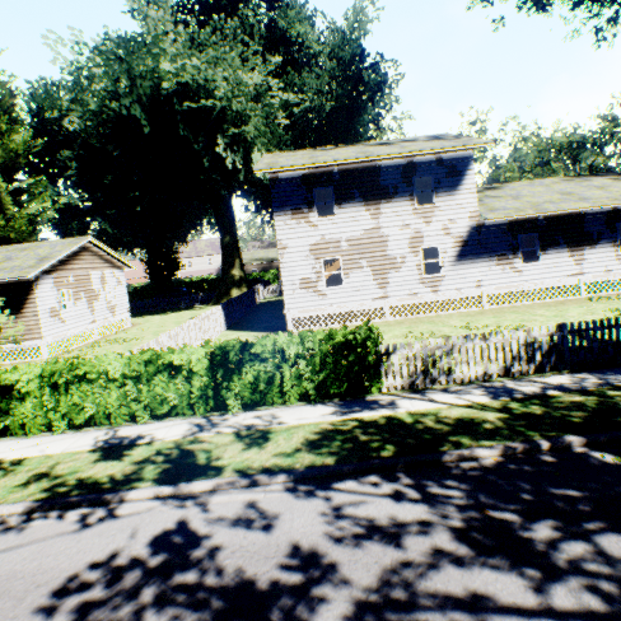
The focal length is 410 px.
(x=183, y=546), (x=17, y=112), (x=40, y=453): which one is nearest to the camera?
(x=183, y=546)

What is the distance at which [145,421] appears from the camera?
10723 mm

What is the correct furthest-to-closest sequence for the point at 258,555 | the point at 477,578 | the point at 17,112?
the point at 17,112 > the point at 258,555 > the point at 477,578

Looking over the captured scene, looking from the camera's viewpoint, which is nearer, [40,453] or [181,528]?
[181,528]

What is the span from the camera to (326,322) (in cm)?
2281

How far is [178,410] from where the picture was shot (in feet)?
35.5

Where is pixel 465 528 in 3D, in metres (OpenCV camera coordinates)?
(2.05, 2.86, 5.56)

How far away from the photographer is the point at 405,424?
8.61m

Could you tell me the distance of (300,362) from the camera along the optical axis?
10.5m

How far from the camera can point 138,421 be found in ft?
35.4

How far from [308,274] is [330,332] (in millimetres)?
10499

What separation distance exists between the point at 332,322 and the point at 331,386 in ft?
40.1

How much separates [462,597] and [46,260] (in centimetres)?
2478

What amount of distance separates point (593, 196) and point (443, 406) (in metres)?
17.5

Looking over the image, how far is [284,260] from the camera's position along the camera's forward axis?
20413mm

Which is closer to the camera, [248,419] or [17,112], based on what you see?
[248,419]

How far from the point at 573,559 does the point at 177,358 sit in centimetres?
848

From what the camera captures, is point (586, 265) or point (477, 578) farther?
point (586, 265)

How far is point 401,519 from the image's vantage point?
5906 mm

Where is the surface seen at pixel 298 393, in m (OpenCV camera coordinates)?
(-0.32, 2.30, 11.66)

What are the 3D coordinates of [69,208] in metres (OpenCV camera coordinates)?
(-35.75, -15.42, 60.36)

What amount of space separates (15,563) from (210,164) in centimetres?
2944

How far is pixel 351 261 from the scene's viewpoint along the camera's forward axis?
20386mm
